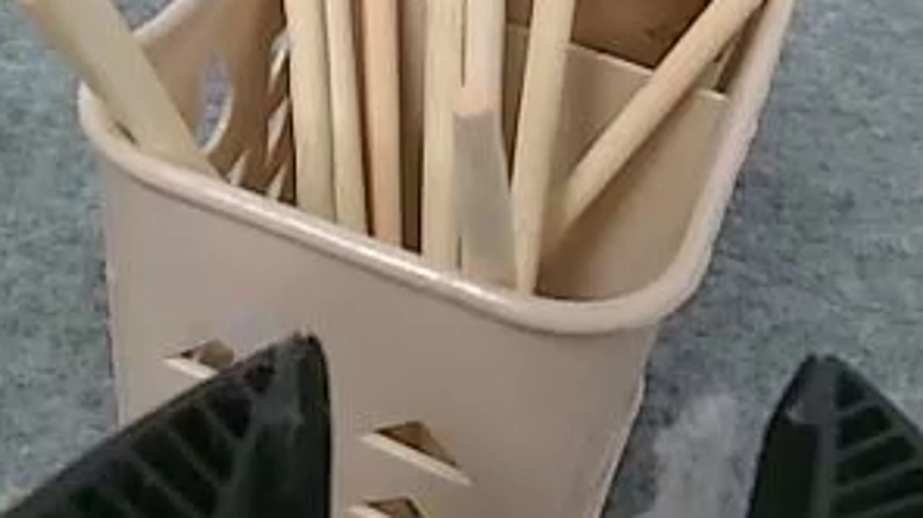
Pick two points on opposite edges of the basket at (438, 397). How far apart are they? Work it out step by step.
Actual size ≈ 6.9 cm
Edge pixels: (106, 257), (623, 442)
Apparent size = sqrt((623 - 106)^2 + (442 - 257)^2) = 549 px
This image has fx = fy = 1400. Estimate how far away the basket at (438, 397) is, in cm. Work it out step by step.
Distance from the camera = focal length * actual size / apparent size = 1400 * 6.9 / 549 = 17.6 cm
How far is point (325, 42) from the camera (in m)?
0.211
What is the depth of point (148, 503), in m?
0.106
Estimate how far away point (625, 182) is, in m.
0.223
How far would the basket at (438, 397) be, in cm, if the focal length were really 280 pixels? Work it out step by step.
Distance from the camera = focal length * actual size / apparent size = 280 * 6.9 / 549 = 3.5 cm
